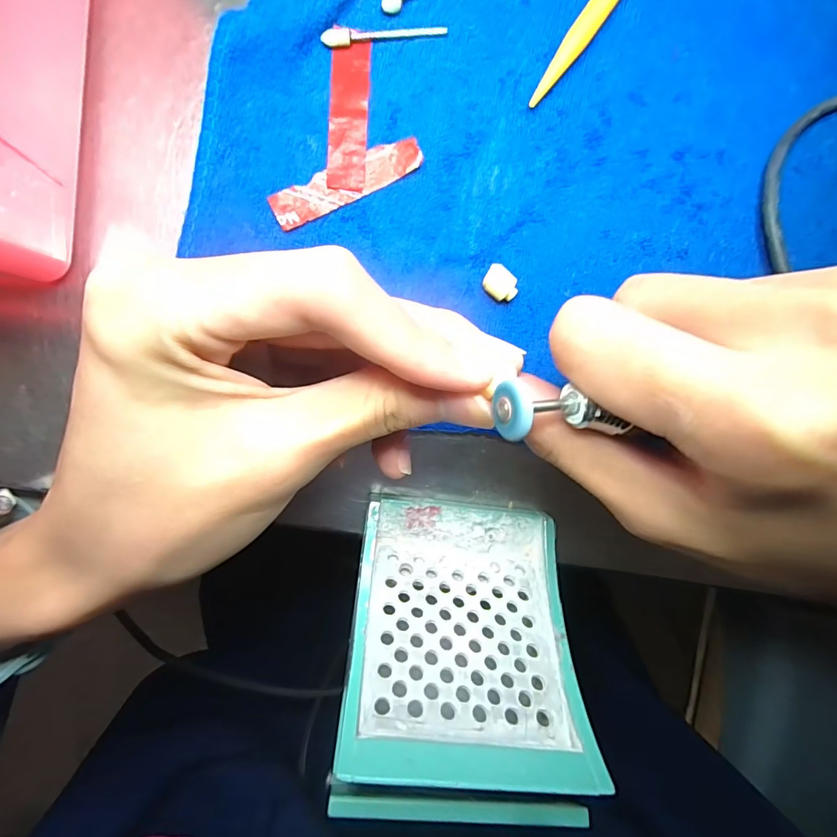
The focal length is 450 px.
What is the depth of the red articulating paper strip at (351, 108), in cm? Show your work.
Edge pixels: (352, 44), (345, 190)
True span ≈ 5.4 cm
Span in the image = √((352 − 345)² + (190 − 44)²) = 146 px
Depth = focal length × true span / span in the image = 450 × 5.4 / 146 = 16.6 cm
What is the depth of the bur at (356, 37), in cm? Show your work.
Edge pixels: (320, 36), (446, 35)
True span ≈ 4.7 cm
Span in the image = √((446 − 320)² + (36 − 35)²) = 126 px
Depth = focal length × true span / span in the image = 450 × 4.7 / 126 = 16.8 cm
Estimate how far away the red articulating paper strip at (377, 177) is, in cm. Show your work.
Edge pixels: (274, 216), (420, 147)
True span ≈ 6.0 cm
Span in the image = √((420 − 274)² + (216 − 147)²) = 161 px
Depth = focal length × true span / span in the image = 450 × 6.0 / 161 = 16.8 cm
